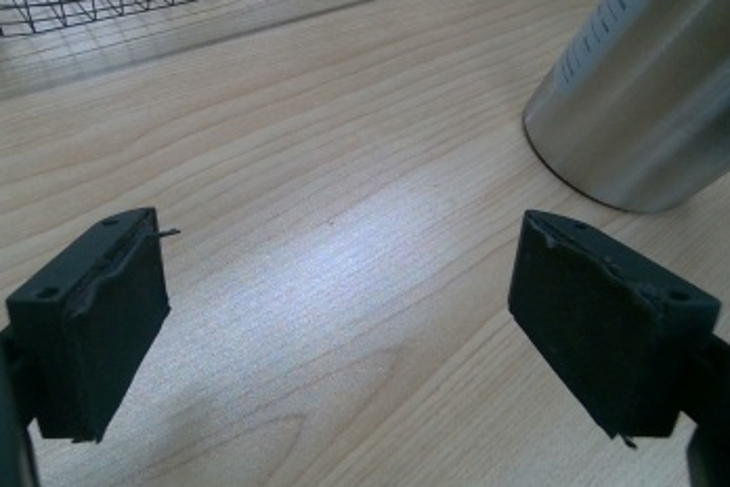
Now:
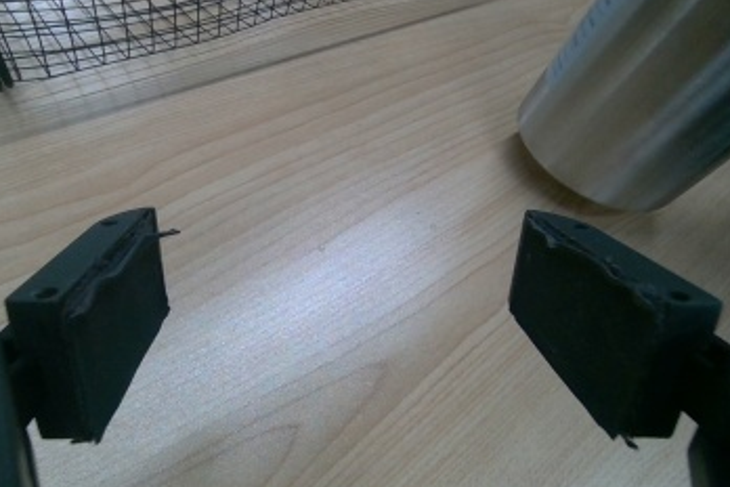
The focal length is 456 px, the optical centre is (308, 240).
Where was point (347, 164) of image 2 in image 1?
[358, 133]
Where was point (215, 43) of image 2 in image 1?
[216, 0]
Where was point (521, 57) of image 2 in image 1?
[545, 22]
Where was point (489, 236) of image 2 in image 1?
[512, 211]
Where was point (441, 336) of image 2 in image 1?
[461, 319]
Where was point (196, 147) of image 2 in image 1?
[194, 112]
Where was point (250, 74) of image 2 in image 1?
[254, 35]
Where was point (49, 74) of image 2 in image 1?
[34, 30]
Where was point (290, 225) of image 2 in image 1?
[297, 197]
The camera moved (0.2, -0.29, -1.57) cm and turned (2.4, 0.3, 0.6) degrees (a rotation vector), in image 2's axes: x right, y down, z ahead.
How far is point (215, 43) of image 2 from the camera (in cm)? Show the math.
Same point in image 1: (216, 0)
Lens distortion: small
Without the rotation = (216, 0) rotated by (-2.4, -0.3, -0.6) degrees = (213, 25)
Disparity in y = 25 − 43 = -18 px
Pixels from centre = 25 − 240 = -215 px
Depth = (focal length × move down − pixels from centre × move ahead) ÷ disparity = (456 × (-0.29) − (-215) × (-1.57)) ÷ (-18) = (-132.24 − 337.55) ÷ (-18) = -469.79 ÷ (-18) = 26.1 cm
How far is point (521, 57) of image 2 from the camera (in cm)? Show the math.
Same point in image 1: (545, 22)
Lens distortion: small
Without the rotation = (545, 22) rotated by (-2.4, -0.3, -0.6) degrees = (535, 43)
Disparity in x = 535 − 521 = 14 px
Pixels from centre = 535 − 308 = 227 px
Depth = (focal length × move right − pixels from centre × move ahead) ÷ disparity = (456 × 0.2 − 227 × (-1.57)) ÷ 14 = (91.2 − (-356.39)) ÷ 14 = 447.59 ÷ 14 = 32.0 cm
